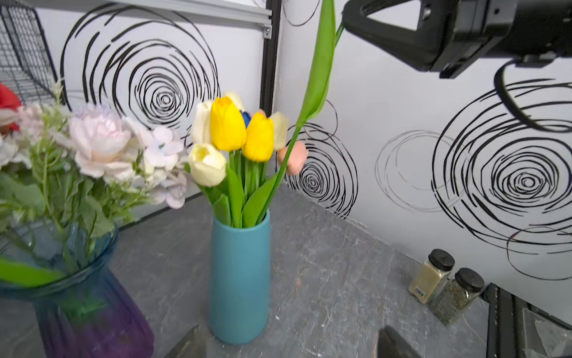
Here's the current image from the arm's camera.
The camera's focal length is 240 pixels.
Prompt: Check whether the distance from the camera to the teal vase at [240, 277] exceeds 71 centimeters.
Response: No.

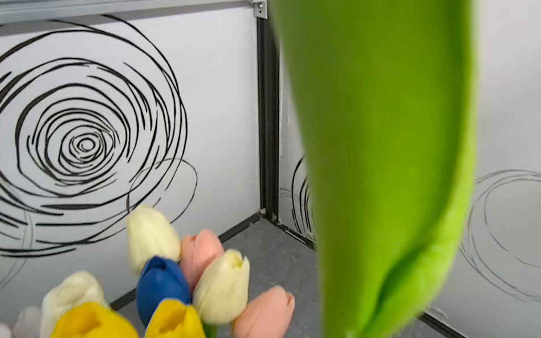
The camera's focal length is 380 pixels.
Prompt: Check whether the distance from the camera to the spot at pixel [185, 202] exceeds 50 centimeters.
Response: Yes.

